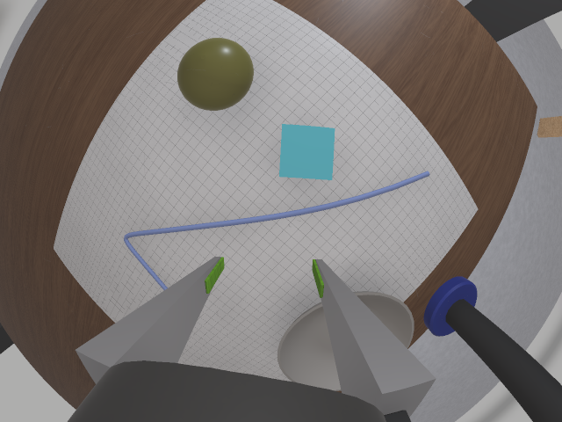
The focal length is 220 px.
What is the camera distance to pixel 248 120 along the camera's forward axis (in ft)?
0.66

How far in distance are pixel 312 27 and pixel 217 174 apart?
0.19 metres

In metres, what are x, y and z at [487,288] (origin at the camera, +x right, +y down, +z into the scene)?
(1.674, 0.629, 1.181)

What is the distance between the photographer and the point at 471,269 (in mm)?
228

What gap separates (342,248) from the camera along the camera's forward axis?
22.2 cm

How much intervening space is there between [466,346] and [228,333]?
2.35 metres

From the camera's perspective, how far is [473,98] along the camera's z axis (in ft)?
0.62

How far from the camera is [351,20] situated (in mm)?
179

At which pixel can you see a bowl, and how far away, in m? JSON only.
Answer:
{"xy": [314, 346], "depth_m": 0.240}

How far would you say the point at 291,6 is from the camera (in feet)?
0.58

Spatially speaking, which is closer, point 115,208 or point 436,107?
point 436,107

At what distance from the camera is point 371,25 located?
0.588ft

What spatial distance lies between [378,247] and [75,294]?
46.0 cm

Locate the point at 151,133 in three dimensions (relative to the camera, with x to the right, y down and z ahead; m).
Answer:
(-0.139, -0.084, 0.203)

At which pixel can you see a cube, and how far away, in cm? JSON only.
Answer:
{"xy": [306, 152], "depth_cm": 16.6}

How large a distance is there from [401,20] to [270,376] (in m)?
0.50

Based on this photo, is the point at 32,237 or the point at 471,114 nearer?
the point at 471,114

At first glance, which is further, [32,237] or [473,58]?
[32,237]

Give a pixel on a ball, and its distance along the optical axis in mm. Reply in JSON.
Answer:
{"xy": [215, 74], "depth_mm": 136}

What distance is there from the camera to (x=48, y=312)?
0.26 meters
